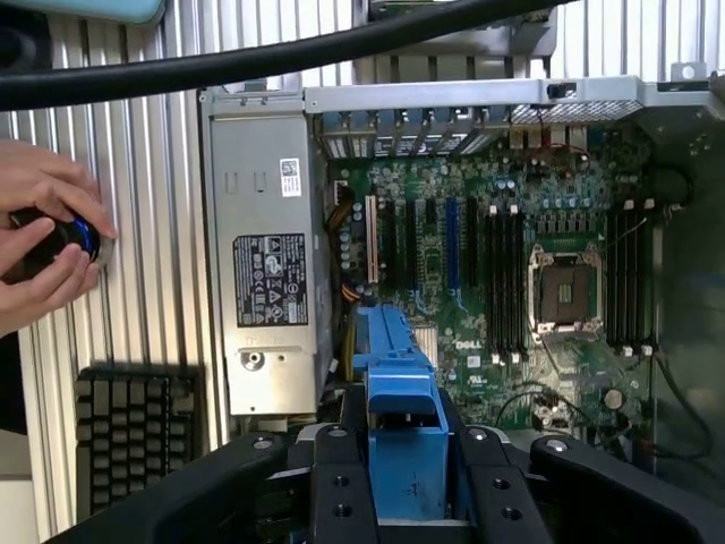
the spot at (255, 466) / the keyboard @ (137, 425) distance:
44.3 cm
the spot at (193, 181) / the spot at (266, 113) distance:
20.9 cm
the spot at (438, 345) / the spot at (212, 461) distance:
39.2 cm
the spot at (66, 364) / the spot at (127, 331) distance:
7.9 cm
